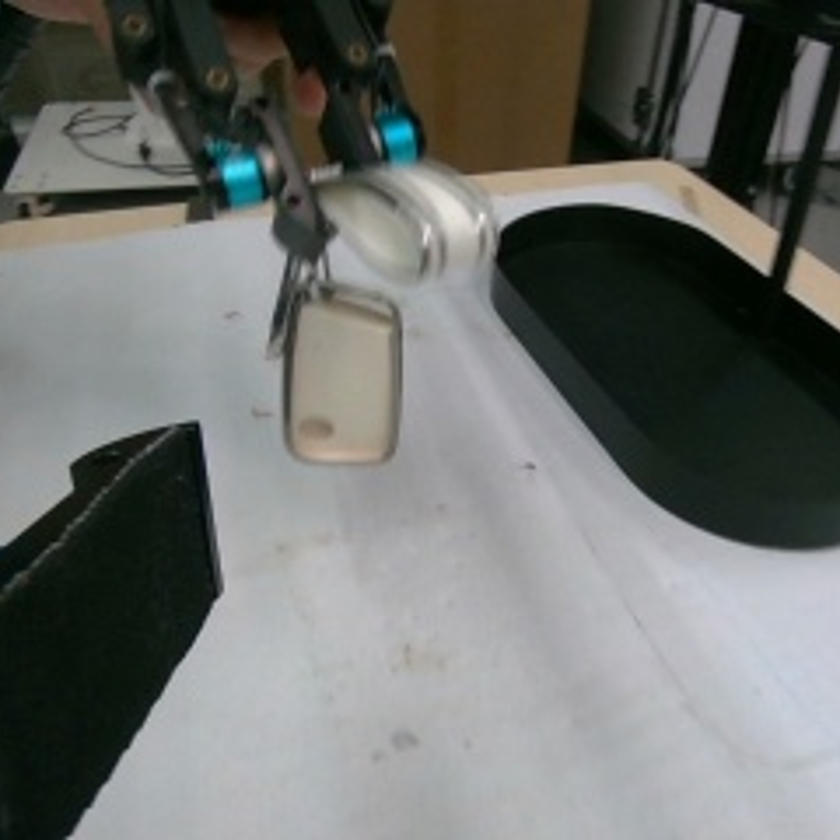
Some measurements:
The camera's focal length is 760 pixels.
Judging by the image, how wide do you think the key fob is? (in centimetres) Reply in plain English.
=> Roughly 3.6 centimeters.
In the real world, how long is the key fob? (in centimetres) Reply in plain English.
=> close to 5.6 centimeters
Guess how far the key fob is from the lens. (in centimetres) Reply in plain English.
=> Somewhere near 23.9 centimeters.
